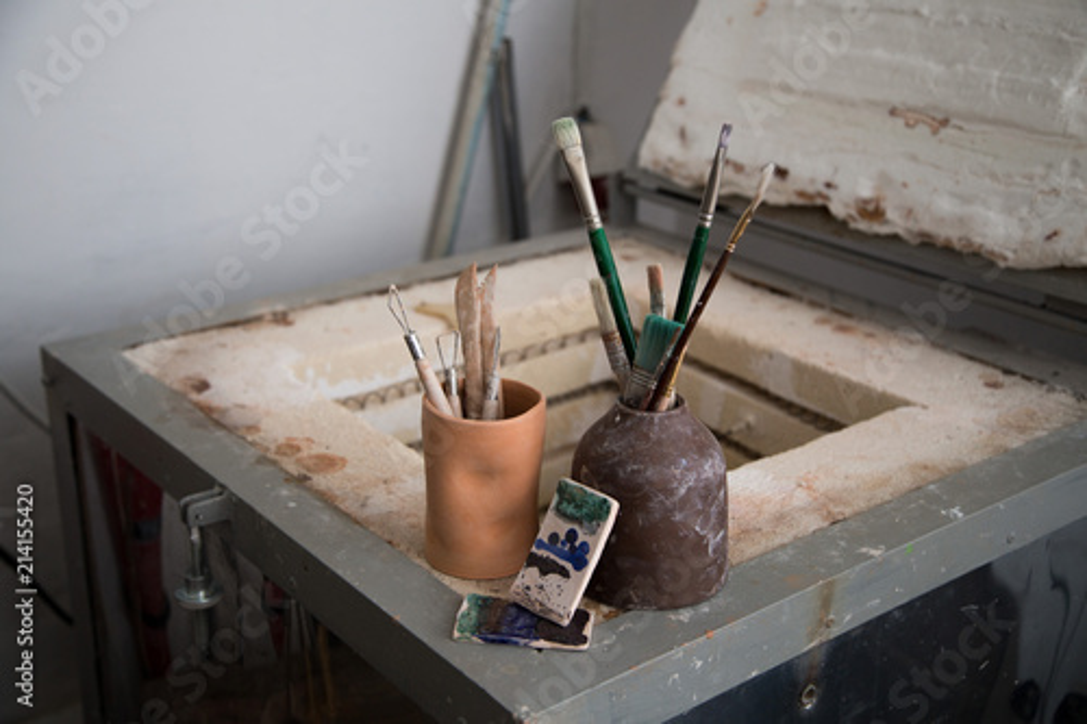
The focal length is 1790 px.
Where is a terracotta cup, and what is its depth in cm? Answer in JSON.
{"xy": [483, 485], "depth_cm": 105.3}
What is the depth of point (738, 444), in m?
1.542
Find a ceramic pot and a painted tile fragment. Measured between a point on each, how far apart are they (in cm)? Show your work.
Ceramic pot: pixel (657, 507), depth ≈ 102.3 cm
Painted tile fragment: pixel (566, 551), depth ≈ 101.6 cm
Gap in the image plane ≈ 5.8 cm
Depth gap = 102.3 − 101.6 = 0.7 cm
Straight-line distance = √(gap in the image plane² + depth gap²) = √(5.8² + 0.7²) = 5.8 cm
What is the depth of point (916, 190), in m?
1.455
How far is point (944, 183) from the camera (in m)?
1.436
